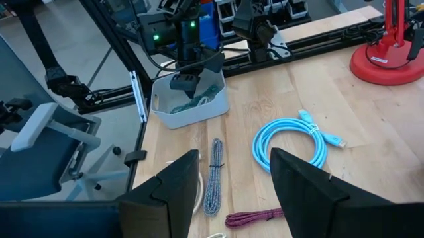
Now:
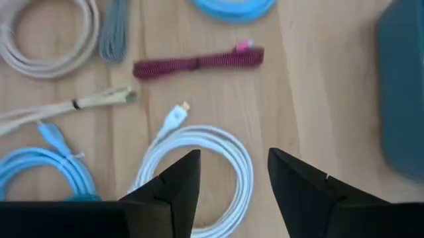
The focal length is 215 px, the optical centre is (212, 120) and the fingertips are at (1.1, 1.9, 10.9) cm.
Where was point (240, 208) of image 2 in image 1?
out of view
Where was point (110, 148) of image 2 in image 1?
out of view
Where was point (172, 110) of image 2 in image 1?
out of view
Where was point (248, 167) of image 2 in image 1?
out of view
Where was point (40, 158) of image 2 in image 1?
out of view
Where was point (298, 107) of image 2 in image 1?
out of view
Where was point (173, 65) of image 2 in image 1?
[254, 217]
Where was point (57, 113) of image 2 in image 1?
out of view
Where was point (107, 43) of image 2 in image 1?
[208, 202]
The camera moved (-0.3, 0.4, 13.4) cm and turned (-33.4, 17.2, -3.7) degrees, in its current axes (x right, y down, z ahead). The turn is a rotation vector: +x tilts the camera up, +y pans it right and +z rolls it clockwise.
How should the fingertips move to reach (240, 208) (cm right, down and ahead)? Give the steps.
Match in image 1: out of view, so can't triangulate
Depth by eye ~ 25.1 cm
Right of the camera = (x - centre x) * depth / focal length = (240 - 212) * 25.1 / 215 = 3.3 cm
Down from the camera = (y - centre y) * depth / focal length = (208 - 120) * 25.1 / 215 = 10.3 cm
From the fingertips = (right, down, depth) - fingertips = (3.3, 10.3, 25.1) - (1.1, 1.9, 10.9) = (2.2, 8.4, 14.2) cm
Between the fingers? no
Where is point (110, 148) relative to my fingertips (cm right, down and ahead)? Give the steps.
Match in image 1: out of view, so can't triangulate
Depth by eye ~ 26.8 cm
Right of the camera ~ -12.9 cm
Down from the camera ~ 3.5 cm
From the fingertips = (right, down, depth) - fingertips = (-12.9, 3.5, 26.8) - (1.1, 1.9, 10.9) = (-14.0, 1.6, 15.9) cm
Between the fingers? no
